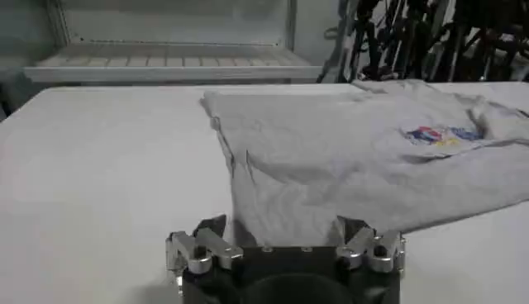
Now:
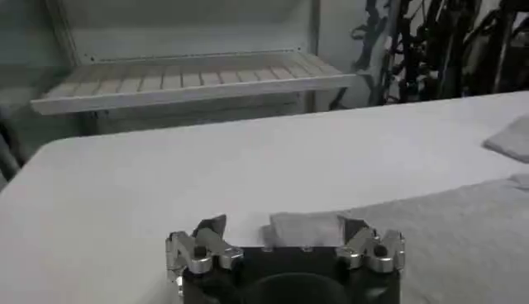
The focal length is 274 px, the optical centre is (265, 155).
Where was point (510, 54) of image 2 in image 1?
[460, 62]
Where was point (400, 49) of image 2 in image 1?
[363, 48]
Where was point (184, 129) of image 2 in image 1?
[164, 86]
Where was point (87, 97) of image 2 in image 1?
[77, 68]
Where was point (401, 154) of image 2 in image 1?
[332, 110]
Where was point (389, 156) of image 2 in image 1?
[322, 110]
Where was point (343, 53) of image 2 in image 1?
[317, 51]
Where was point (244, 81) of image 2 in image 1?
[223, 66]
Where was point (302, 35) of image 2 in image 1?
[279, 32]
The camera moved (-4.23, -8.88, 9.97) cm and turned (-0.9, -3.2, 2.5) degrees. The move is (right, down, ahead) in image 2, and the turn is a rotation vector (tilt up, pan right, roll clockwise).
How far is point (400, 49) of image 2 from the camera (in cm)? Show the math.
Match in image 1: (363, 48)
Lens distortion: small
Corrected for the turn = (363, 48) rotated by (0.9, 3.2, -2.5) degrees = (376, 36)
Parallax in x = 376 − 400 = -24 px
Pixels from centre = 376 − 265 = 111 px
Depth = (focal length × move right − pixels from centre × move ahead) / parallax = (274 × (-4.23) − 111 × 9.97) / (-24) = (-1159.02 − 1106.67) / (-24) = -2265.69 / (-24) = 94.4 cm
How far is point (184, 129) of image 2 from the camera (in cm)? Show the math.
Match in image 1: (164, 86)
Lens distortion: small
Corrected for the turn = (164, 86) rotated by (0.9, 3.2, -2.5) degrees = (178, 87)
Parallax in y = 87 − 129 = -42 px
Pixels from centre = 87 − 155 = -68 px
Depth = (focal length × move down − pixels from centre × move ahead) / parallax = (274 × (-8.88) − (-68) × 9.97) / (-42) = (-2433.12 − (-677.96)) / (-42) = -1755.16 / (-42) = 41.8 cm
